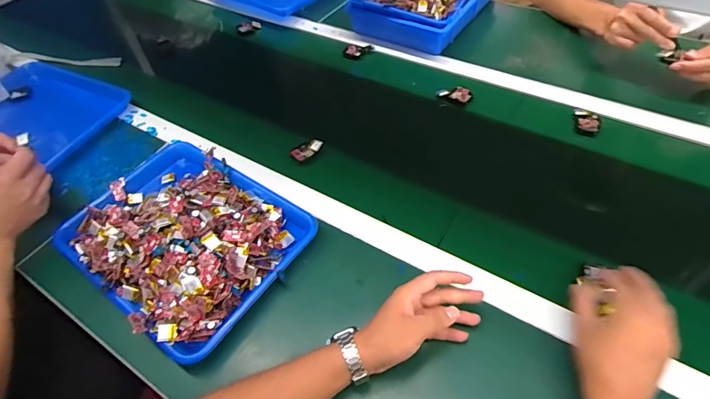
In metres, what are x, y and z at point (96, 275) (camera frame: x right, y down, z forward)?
(-0.338, 0.100, 0.521)

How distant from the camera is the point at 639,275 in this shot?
0.435m

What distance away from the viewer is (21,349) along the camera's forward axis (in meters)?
0.595

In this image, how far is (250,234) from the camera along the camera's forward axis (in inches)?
21.38

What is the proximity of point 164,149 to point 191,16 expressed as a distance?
2.503 feet

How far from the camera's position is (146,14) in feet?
4.268

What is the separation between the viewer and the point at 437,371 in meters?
0.461

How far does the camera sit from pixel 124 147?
721 millimetres

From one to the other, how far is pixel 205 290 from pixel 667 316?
502mm

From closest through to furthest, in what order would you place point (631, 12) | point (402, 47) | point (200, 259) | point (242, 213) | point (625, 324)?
1. point (625, 324)
2. point (200, 259)
3. point (242, 213)
4. point (631, 12)
5. point (402, 47)

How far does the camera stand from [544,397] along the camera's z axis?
428 millimetres

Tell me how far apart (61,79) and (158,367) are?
636mm

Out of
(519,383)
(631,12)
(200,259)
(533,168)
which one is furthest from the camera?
(533,168)

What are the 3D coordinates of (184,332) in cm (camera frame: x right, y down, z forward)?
(-20.8, 16.2, 48.5)

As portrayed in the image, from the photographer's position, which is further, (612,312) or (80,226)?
(80,226)

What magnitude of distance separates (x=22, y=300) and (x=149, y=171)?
255 mm

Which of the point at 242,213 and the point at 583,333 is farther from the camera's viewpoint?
the point at 242,213

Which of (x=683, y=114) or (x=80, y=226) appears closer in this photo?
(x=80, y=226)

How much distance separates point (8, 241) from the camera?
1.739ft

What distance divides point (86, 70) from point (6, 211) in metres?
0.484

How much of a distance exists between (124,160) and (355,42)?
20.74 inches

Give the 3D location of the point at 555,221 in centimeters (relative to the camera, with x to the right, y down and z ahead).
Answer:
(56.2, 6.2, 111.5)

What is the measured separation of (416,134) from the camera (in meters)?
0.965
